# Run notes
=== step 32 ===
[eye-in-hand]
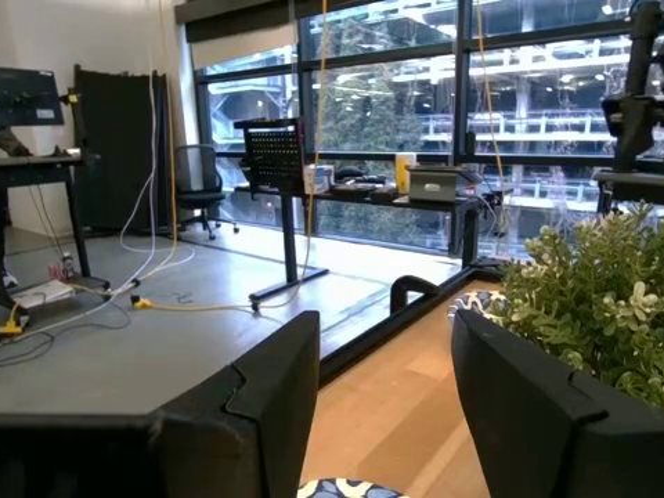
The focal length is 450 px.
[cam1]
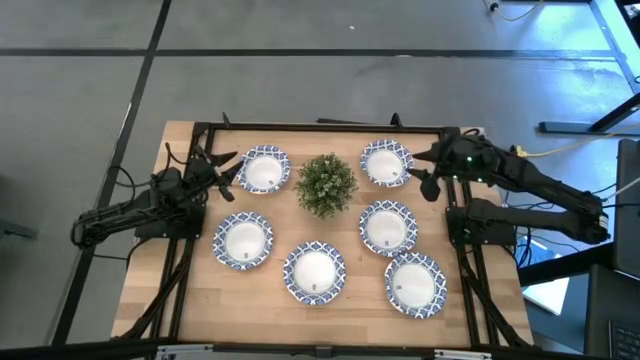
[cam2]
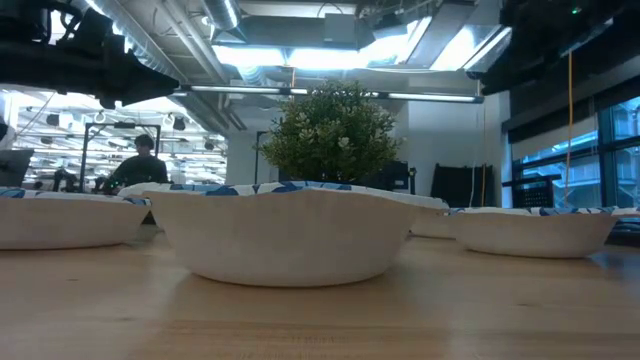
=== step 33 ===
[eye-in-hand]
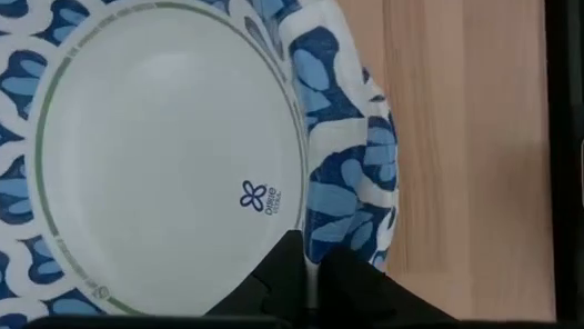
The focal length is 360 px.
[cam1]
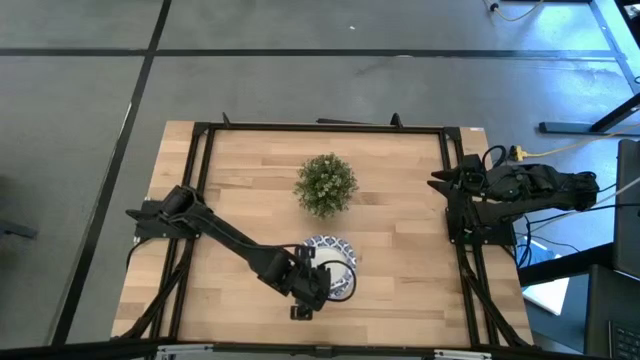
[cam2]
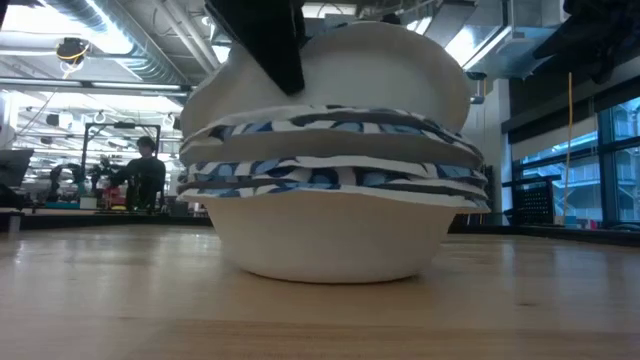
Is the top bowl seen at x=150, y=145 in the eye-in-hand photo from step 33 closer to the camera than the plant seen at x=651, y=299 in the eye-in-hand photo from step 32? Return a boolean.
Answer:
true
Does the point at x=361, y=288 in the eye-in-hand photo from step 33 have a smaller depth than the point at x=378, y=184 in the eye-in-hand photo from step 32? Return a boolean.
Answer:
true
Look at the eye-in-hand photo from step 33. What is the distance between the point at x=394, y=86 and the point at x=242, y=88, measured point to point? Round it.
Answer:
0.1 metres
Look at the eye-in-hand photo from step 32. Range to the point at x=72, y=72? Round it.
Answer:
3.8 metres
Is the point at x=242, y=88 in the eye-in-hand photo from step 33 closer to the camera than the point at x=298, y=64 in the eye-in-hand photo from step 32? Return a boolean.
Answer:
true
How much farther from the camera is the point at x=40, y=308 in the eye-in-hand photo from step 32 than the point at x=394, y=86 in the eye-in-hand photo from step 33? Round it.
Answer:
2.6 metres
